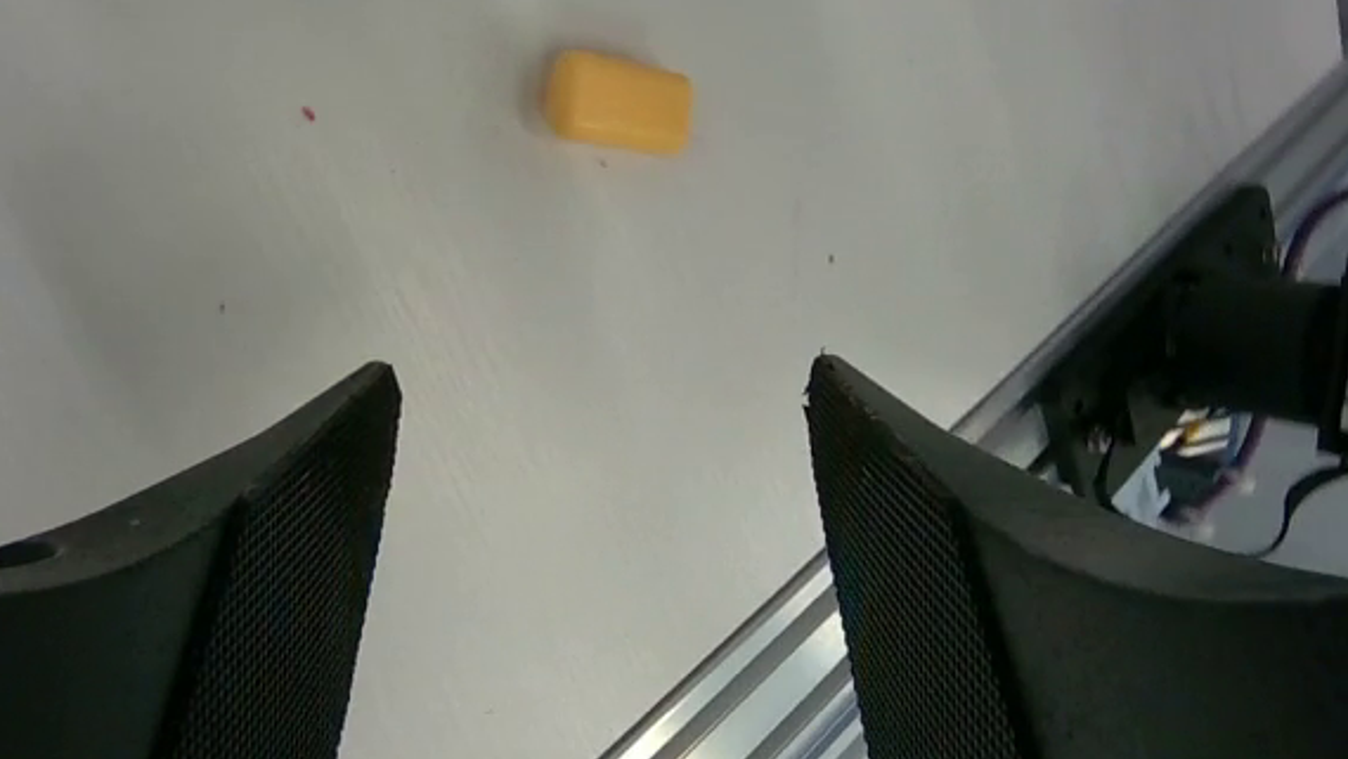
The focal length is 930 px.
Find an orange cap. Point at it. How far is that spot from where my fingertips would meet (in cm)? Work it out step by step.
Where the fingertips would meet: pixel (596, 377), depth ≈ 14.9 cm
Orange cap: pixel (620, 100), depth ≈ 24.5 cm
Forward = object depth − fingertip depth = 24.5 − 14.9 = 9.6 cm
Right of the fingertips ≈ 0.5 cm
Down from the fingertips ≈ -6.1 cm
Distance = √(forward² + right² + down²) = √(9.6² + 0.5² + (-6.1)²) = 11.4 cm
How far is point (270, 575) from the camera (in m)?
0.093
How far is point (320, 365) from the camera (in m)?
0.224
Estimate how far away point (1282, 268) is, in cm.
50.4
